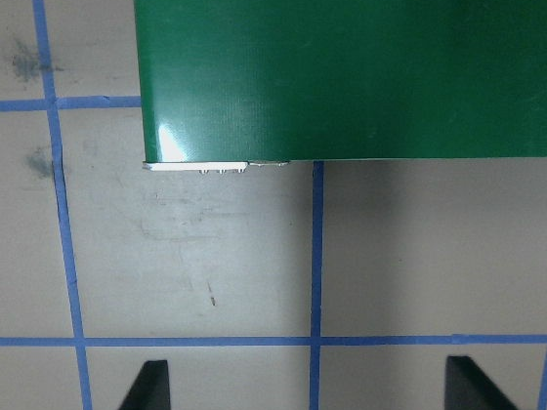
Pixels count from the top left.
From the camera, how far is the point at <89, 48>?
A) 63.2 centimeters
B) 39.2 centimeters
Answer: B
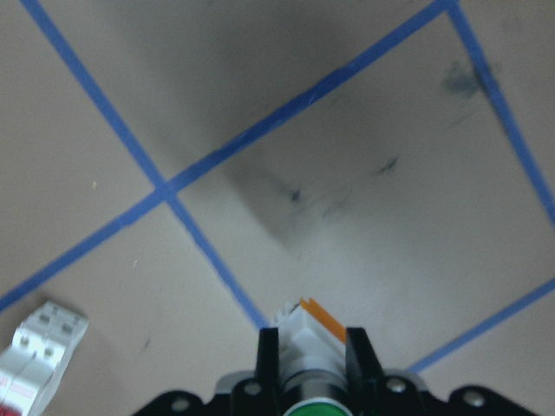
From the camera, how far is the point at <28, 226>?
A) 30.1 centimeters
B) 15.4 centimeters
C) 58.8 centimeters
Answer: A
